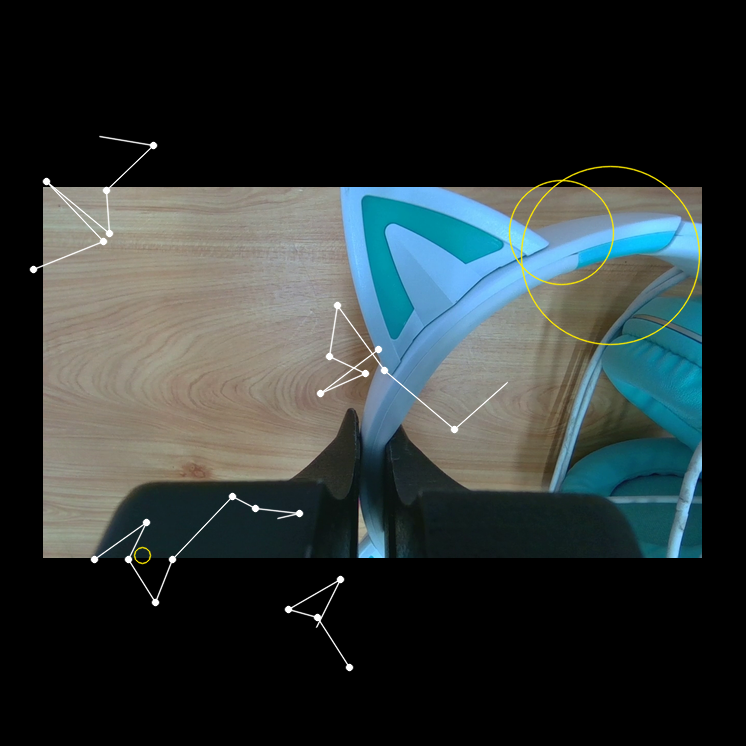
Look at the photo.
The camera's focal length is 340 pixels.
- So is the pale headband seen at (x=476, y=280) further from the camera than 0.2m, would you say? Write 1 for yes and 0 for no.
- 0
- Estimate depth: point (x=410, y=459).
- About 0.09m
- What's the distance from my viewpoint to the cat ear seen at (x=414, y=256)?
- About 0.09m
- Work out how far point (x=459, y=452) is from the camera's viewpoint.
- About 0.18m
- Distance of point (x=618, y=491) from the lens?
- About 0.15m
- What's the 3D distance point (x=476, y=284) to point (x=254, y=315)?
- About 0.10m
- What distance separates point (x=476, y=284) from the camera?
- About 0.09m
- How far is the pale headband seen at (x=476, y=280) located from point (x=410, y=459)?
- About 0.05m
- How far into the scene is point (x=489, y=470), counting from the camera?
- About 0.18m
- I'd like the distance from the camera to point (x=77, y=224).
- About 0.13m
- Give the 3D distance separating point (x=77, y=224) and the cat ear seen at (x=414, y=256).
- About 0.14m
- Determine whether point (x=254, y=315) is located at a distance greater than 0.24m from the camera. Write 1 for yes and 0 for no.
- 0
